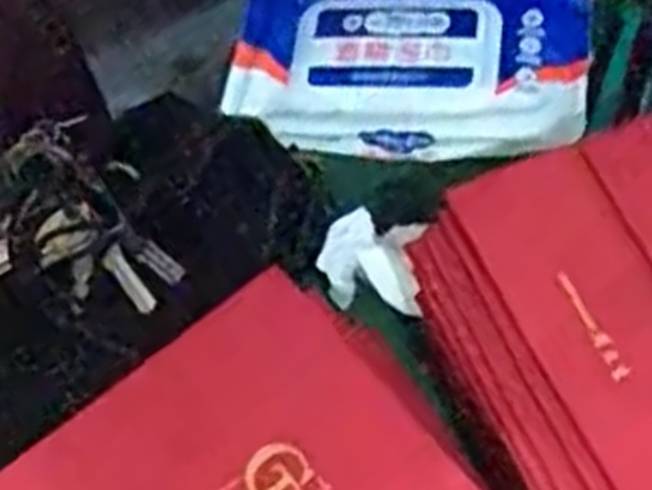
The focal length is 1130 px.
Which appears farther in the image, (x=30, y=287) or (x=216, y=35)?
(x=216, y=35)

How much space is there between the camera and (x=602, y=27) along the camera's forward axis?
513mm

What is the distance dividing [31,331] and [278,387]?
0.13 m

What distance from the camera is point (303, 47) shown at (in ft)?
1.73

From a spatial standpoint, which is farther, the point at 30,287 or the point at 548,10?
the point at 548,10

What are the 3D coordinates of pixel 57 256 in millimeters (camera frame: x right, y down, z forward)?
(-108, 5, 469)

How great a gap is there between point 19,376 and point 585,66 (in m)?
0.28

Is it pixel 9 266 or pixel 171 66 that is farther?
pixel 171 66

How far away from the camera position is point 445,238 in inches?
15.83

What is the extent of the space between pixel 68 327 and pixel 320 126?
0.453ft

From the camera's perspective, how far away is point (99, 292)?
1.538ft

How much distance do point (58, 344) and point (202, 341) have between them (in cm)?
9.0

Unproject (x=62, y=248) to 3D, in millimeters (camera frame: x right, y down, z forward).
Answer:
(-106, 1, 468)

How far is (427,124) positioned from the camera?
49.7cm

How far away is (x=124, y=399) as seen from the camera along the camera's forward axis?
16.00 inches

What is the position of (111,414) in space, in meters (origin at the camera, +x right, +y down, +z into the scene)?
(-0.074, 0.059, 0.405)

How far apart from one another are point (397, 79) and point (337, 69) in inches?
1.17

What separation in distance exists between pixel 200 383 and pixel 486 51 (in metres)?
0.21

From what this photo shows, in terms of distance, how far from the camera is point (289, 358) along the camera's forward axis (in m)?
0.40

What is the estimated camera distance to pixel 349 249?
454mm

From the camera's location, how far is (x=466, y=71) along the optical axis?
20.13 inches
